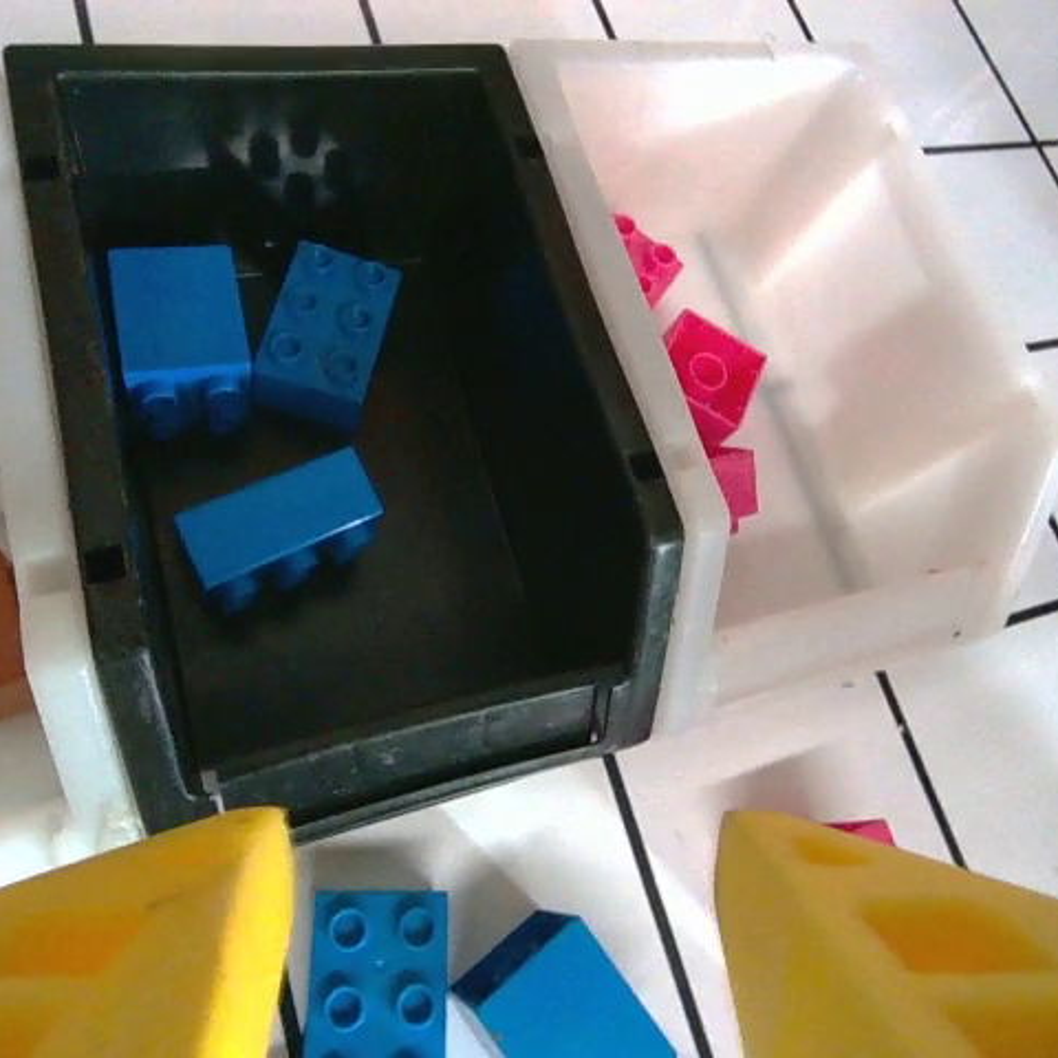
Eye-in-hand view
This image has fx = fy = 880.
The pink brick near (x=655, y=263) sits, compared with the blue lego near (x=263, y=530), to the right in the photo.
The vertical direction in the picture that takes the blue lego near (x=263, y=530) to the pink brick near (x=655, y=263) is up.
